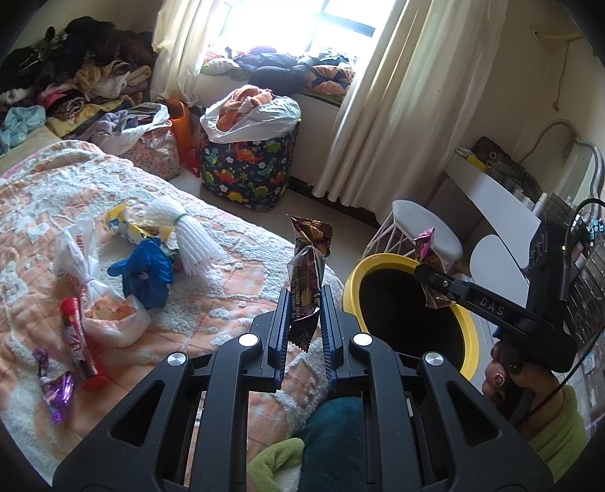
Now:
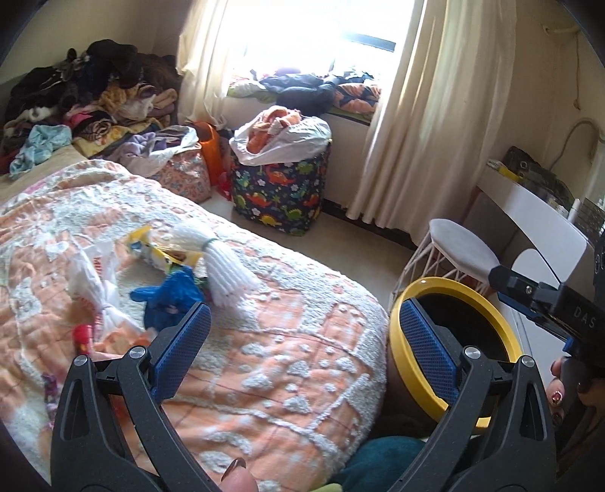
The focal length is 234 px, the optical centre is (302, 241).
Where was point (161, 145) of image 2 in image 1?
[133, 123]
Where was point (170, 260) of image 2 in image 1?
[145, 235]
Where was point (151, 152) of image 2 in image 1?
[123, 130]
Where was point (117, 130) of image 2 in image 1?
[90, 108]
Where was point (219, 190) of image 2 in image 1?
[188, 167]
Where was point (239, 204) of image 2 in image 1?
[207, 181]
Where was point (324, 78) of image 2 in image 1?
[299, 59]
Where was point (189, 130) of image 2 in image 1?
[161, 107]
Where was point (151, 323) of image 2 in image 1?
[129, 291]
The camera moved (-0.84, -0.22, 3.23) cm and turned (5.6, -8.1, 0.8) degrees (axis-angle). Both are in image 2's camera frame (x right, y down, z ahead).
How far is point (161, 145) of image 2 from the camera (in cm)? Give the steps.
In image 1: (133, 123)
Lens distortion: too large to triangulate
Estimated depth ≈ 100.7 cm
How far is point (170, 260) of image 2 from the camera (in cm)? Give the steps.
In image 1: (145, 235)
Lens distortion: too large to triangulate
Estimated depth ≈ 24.0 cm
